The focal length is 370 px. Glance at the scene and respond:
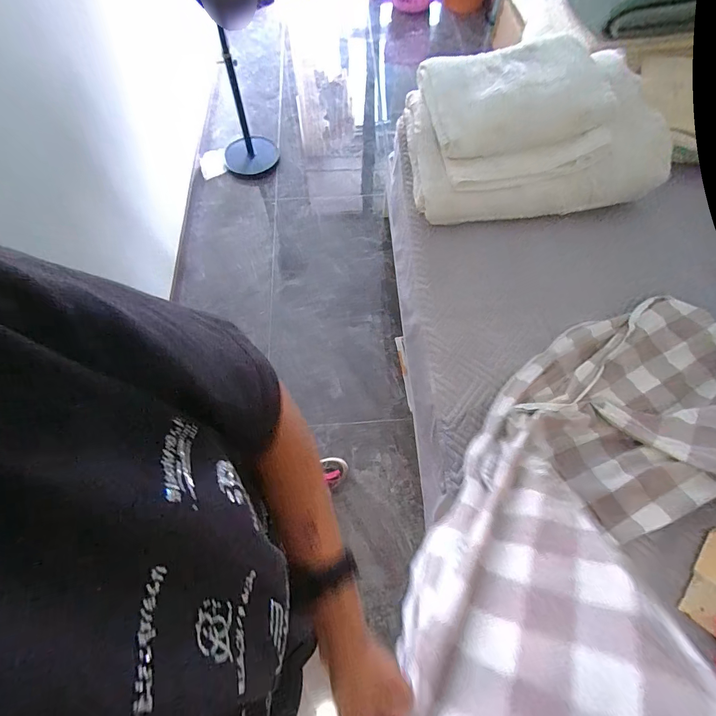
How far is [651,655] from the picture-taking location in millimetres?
388

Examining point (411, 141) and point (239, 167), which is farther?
point (239, 167)

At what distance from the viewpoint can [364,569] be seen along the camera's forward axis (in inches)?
48.19

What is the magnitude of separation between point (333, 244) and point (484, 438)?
1.366 m

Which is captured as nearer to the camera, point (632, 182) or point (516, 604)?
point (516, 604)

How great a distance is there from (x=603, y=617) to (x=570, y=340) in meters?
0.648

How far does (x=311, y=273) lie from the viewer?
176.7 centimetres

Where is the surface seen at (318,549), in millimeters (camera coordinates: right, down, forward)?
(-35, 169, 322)

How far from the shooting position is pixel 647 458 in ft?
2.551

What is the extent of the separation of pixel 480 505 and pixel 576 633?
21.7 cm

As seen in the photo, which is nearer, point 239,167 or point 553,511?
point 553,511

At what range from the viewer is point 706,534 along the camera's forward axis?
2.466ft

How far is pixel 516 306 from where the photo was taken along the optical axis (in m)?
0.990

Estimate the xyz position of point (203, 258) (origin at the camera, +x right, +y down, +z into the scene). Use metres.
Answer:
(-0.757, -0.487, 1.791)

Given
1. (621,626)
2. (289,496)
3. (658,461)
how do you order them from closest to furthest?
(289,496) → (621,626) → (658,461)

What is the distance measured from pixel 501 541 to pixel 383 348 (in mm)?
1080

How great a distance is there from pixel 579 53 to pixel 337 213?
1.206 meters

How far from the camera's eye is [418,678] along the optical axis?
0.393 m

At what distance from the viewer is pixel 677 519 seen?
2.444ft

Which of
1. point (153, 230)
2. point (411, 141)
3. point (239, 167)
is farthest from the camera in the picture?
point (239, 167)

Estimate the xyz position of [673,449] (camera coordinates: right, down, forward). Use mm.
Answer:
(665, 192, 769)

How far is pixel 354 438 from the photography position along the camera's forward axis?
4.673 feet

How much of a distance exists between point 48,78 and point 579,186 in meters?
1.402
